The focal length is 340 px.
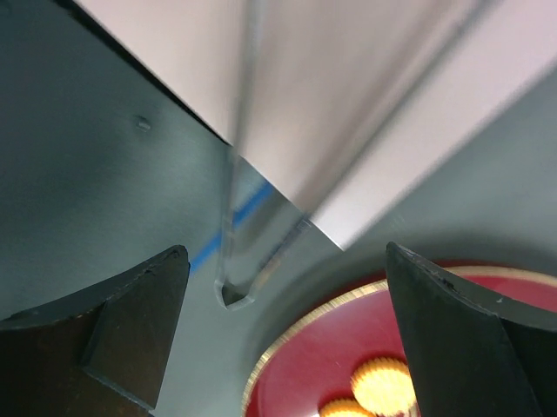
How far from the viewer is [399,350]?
0.25 metres

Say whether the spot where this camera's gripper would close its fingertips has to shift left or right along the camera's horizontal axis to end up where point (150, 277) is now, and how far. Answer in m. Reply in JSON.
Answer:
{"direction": "left", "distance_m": 0.044}

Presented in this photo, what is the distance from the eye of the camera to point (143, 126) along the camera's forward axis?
193mm

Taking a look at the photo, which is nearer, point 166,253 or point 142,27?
point 166,253

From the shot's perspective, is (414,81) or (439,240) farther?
(439,240)

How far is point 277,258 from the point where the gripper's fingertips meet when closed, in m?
0.08

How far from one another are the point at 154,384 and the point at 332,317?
15.5cm

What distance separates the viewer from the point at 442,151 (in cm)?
18.9

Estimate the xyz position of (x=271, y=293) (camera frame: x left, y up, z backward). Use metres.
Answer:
(0.008, -0.060, -0.243)

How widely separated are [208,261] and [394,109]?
0.15 meters

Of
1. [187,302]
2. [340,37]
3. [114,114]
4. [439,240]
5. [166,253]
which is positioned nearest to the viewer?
[166,253]

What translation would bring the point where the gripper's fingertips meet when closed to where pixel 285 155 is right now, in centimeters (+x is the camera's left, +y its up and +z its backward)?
(-0.1, 4.9, -4.3)

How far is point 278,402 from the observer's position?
28.2 centimetres

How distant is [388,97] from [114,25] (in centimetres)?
14.7

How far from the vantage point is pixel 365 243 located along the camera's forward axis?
223 mm

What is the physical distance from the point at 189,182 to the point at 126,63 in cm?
7.2

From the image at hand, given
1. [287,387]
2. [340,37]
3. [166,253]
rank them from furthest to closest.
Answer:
[287,387] > [340,37] > [166,253]

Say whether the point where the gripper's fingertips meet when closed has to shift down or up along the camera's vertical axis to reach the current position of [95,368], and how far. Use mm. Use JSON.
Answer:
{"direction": "down", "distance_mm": 18}

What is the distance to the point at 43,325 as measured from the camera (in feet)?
0.21

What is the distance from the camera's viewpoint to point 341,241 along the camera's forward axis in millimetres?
208

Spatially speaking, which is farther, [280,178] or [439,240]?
[439,240]

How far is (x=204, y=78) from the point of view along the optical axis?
0.18m

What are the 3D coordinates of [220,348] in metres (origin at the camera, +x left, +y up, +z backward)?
(0.049, -0.110, -0.266)

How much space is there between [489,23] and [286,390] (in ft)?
0.93

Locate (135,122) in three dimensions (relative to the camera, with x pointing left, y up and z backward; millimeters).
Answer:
(84, 49, -193)

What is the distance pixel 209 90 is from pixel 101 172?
0.09 m

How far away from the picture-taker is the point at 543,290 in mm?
219
